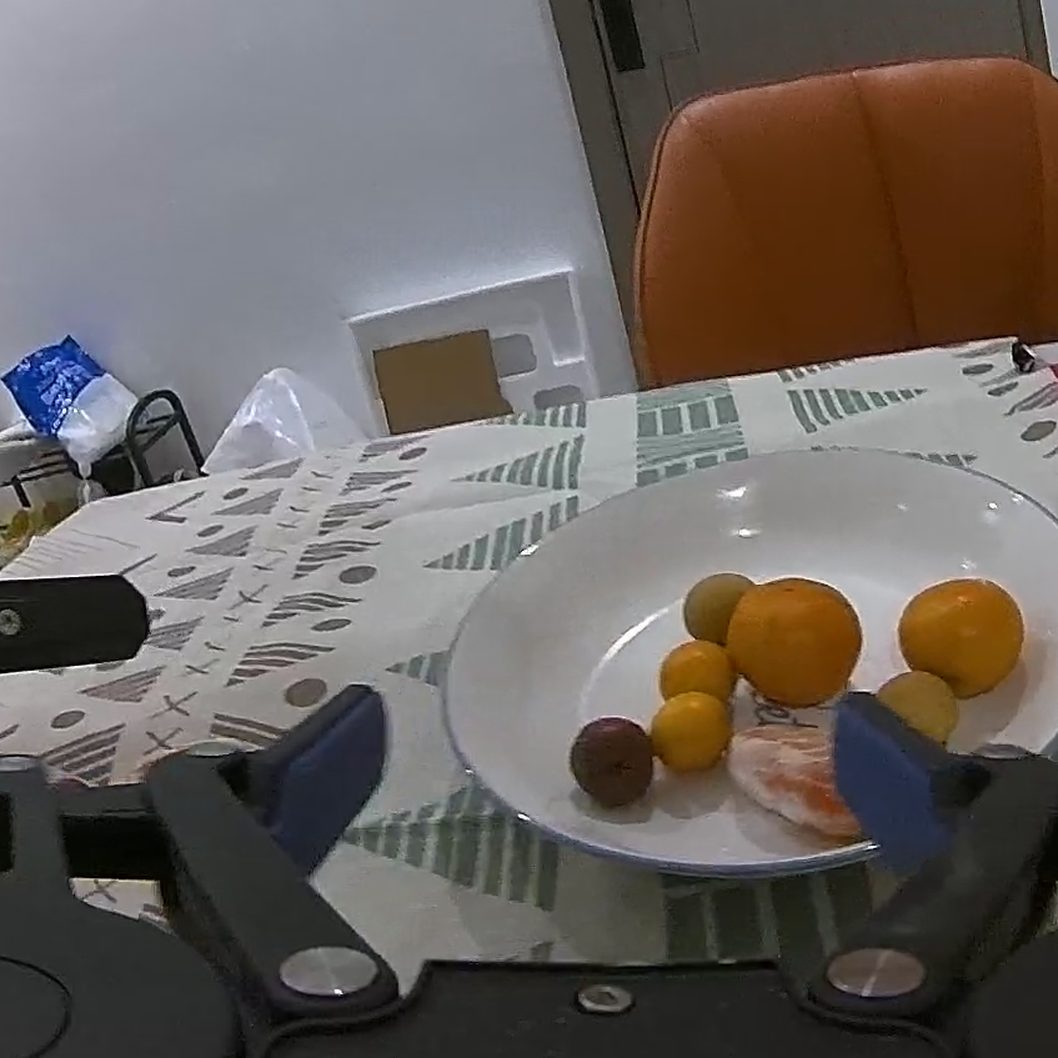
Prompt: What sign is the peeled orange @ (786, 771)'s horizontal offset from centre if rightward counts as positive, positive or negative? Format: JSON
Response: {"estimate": "positive"}

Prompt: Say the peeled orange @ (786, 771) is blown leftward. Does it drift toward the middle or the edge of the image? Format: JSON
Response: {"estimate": "the middle"}

